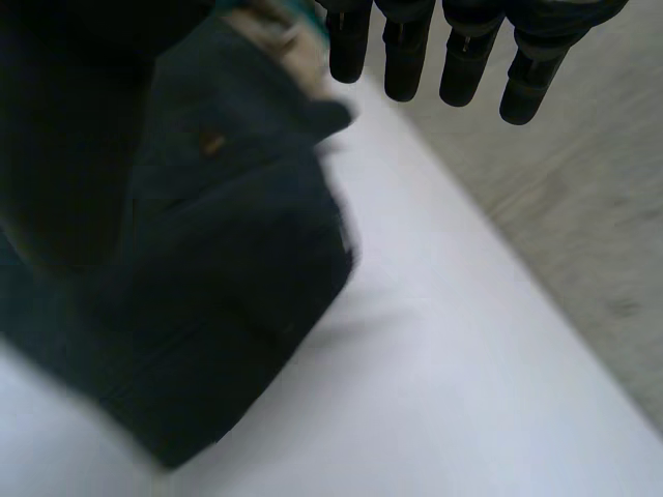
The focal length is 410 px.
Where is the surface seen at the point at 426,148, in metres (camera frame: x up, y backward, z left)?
(0.167, -0.705, -0.170)

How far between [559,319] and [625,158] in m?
0.228

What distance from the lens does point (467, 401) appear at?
0.413 metres

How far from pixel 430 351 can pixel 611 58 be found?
0.453 m

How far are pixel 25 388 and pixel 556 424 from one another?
499 millimetres

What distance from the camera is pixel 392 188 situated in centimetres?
57.0

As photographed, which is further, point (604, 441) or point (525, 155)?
point (525, 155)

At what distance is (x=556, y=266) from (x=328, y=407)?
41.8cm

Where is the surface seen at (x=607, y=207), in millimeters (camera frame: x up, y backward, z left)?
(50, -537, -371)

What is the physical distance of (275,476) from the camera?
11.89 inches

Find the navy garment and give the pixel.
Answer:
(206, 290)

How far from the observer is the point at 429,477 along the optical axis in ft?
1.150

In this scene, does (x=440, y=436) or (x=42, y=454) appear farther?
(x=440, y=436)

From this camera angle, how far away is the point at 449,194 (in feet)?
2.092

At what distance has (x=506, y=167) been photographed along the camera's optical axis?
2.060 feet

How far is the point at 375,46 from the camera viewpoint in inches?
31.21

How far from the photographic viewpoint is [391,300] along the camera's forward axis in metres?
0.444

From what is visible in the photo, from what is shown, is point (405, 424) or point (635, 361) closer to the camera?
point (405, 424)
